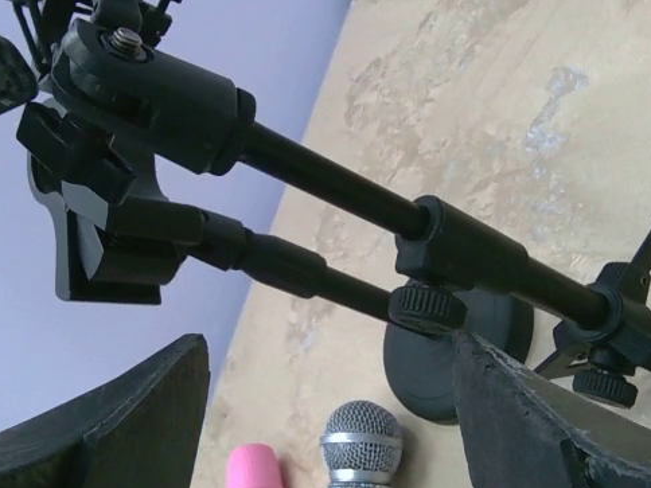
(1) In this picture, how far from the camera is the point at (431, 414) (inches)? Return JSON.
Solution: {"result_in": 13.3}
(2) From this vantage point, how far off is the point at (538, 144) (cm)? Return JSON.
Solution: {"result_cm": 36.2}
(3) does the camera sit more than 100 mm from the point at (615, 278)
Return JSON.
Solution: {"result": true}
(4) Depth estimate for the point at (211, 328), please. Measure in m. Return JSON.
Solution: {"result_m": 0.690}
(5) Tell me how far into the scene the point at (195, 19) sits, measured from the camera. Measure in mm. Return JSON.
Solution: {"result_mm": 673}
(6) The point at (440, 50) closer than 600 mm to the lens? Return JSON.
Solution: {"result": true}
